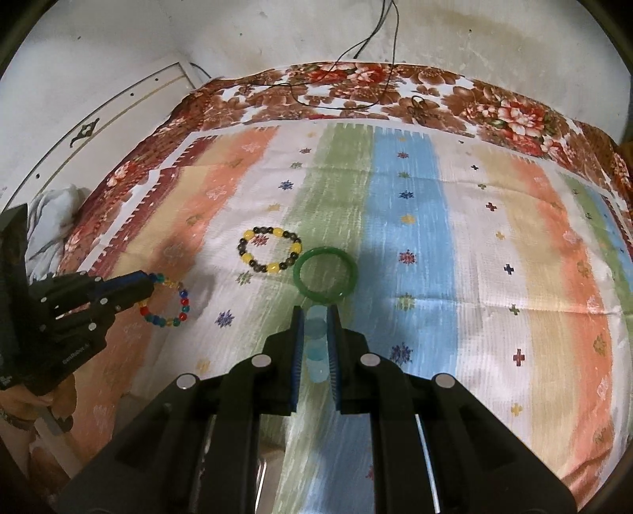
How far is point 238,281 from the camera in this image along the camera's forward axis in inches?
11.17

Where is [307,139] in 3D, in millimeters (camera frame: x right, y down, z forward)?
(-20, -242, 468)

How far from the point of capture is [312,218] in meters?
0.331

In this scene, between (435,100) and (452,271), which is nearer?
(452,271)

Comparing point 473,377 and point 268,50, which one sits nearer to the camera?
point 473,377

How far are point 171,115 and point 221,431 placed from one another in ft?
3.585

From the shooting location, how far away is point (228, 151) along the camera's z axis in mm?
489

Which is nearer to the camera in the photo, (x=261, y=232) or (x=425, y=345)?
(x=425, y=345)

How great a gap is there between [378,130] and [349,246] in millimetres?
324

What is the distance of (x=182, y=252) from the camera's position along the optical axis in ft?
1.055

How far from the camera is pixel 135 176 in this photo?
503 mm

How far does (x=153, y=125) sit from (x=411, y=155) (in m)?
0.960

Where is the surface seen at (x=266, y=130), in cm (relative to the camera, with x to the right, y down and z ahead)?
(-12.3, -30.5, 52.6)

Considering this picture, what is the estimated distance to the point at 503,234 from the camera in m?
0.274

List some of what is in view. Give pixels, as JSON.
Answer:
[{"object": "pale blue bead bracelet", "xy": [316, 344]}]

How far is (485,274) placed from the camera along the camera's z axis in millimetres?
244

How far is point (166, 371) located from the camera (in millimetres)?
214

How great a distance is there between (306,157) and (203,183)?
20.6 cm
